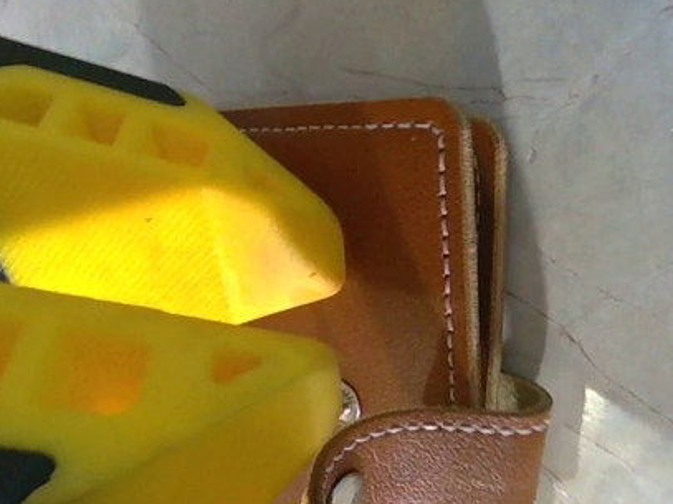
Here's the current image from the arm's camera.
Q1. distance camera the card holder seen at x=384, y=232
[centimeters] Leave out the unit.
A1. 10.0

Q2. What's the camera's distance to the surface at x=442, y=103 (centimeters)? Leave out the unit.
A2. 8.9

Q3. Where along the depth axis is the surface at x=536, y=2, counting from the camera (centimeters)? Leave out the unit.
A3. 9.0

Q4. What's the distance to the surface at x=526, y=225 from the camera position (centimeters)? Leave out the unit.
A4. 10.0

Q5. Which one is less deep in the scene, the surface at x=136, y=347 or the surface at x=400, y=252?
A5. surface at x=136, y=347

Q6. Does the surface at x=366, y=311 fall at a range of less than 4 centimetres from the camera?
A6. no

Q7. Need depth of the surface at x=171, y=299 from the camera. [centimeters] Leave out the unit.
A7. 10.7

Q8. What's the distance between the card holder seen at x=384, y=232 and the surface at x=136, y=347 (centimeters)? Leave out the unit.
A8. 4.4

